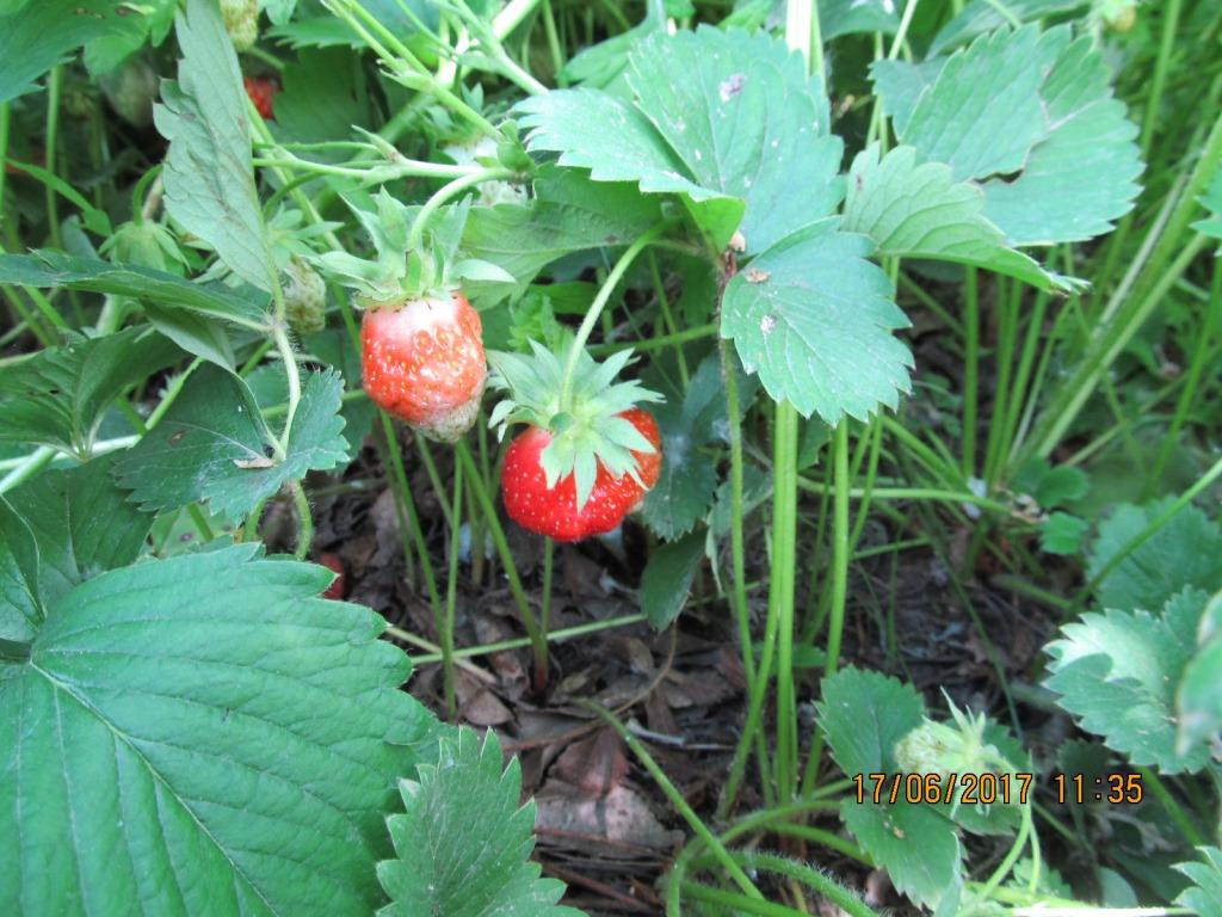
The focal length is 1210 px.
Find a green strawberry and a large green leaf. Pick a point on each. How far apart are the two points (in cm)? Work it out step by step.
Green strawberry: at (304, 297), depth ≈ 25.3 cm
Large green leaf: at (708, 134), depth ≈ 24.6 cm
Gap across the image ≈ 9.0 cm
Depth gap = 25.3 - 24.6 = 0.7 cm
Distance = √(gap across the image² + depth gap²) = √(9.0² + 0.7²) = 9.0 cm
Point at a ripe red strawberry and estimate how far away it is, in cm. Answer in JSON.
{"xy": [563, 496], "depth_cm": 24.7}
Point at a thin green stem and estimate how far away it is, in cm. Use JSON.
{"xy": [783, 592], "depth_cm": 26.0}
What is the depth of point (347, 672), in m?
0.206
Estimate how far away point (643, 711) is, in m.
0.319
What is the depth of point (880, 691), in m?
0.272
